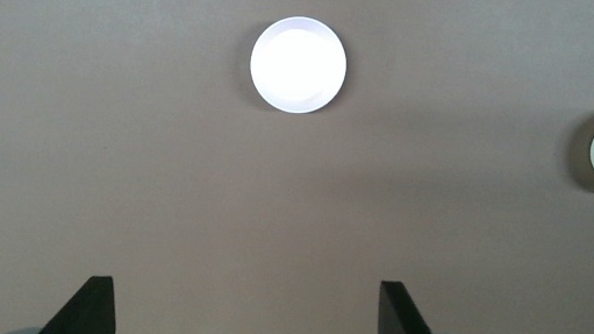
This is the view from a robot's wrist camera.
(1) I'm about to grab the white bowl near x=299, y=61. How wide is it?
Solution: around 12.3 cm
(2) What distance separates the white bowl near x=299, y=61 from the camera?
Solution: around 60.7 cm
